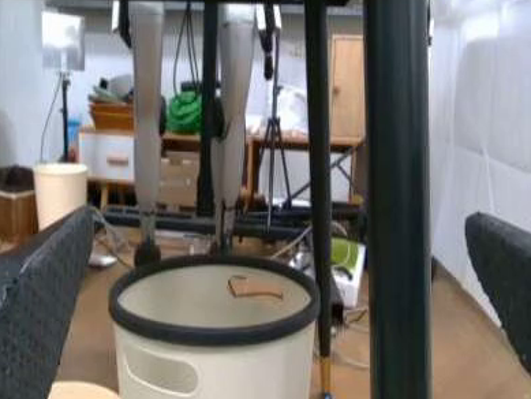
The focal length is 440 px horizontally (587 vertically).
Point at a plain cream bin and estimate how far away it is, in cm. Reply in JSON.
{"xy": [214, 331], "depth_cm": 38.2}
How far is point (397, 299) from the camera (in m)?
0.35
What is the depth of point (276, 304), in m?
0.54
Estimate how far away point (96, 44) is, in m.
2.63
